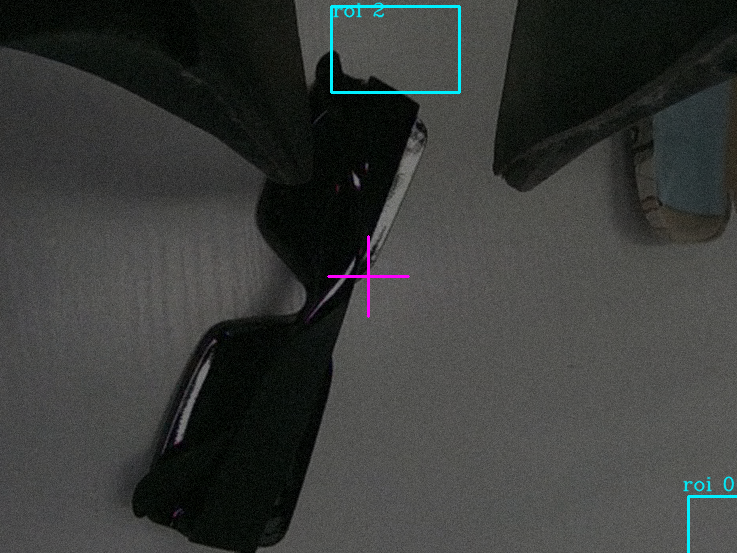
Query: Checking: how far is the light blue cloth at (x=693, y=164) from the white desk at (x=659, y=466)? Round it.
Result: 5 inches
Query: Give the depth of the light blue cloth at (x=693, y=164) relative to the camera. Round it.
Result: 10 inches
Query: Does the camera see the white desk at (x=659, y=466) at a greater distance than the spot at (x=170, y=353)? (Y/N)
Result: Y
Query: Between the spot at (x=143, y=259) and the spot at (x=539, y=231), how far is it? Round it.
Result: 6 inches
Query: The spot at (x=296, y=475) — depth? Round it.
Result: 7 inches
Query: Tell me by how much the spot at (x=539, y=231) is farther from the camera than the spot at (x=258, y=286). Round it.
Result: 2 inches
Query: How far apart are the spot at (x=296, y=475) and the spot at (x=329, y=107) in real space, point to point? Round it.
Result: 4 inches
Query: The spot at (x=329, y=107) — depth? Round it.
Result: 7 inches
